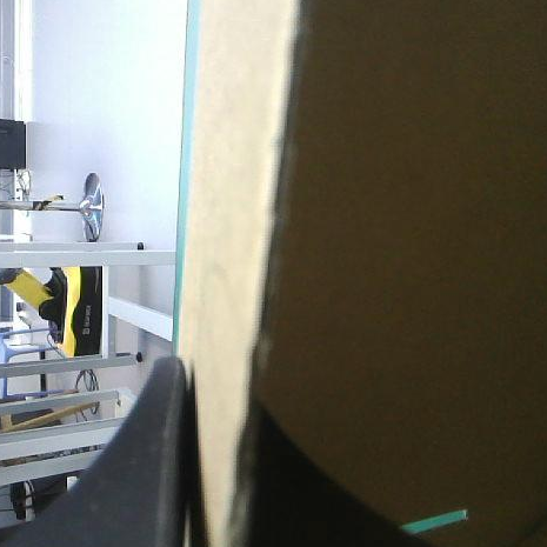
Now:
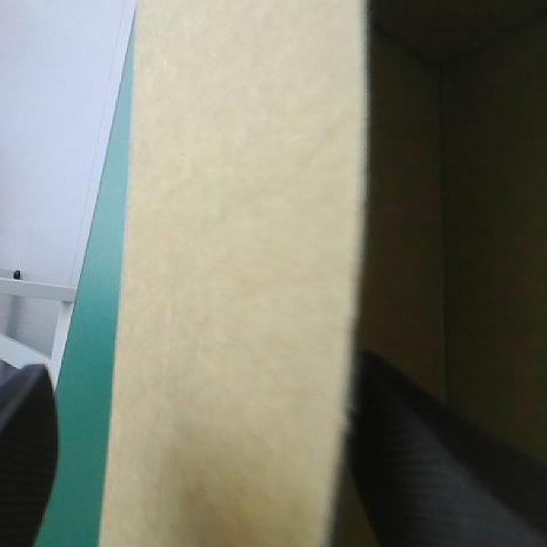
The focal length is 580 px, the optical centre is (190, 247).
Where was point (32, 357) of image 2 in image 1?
[163, 320]
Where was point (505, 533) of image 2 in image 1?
on the gripper
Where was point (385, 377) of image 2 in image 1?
on the gripper
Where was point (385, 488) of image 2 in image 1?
on the gripper
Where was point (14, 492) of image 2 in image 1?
on the gripper
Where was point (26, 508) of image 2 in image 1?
on the gripper
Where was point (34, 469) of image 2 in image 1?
on the gripper
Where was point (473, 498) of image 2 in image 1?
on the gripper
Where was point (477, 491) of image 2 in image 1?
on the gripper
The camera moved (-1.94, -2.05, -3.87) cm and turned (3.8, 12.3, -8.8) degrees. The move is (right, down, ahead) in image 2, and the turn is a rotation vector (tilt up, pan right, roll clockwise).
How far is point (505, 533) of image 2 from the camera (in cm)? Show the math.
Same point in image 1: it moves with the camera, so can't triangulate
Depth ~ 6.1 cm
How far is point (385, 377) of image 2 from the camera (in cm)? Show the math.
Same point in image 1: it moves with the camera, so can't triangulate
Depth ~ 10.3 cm
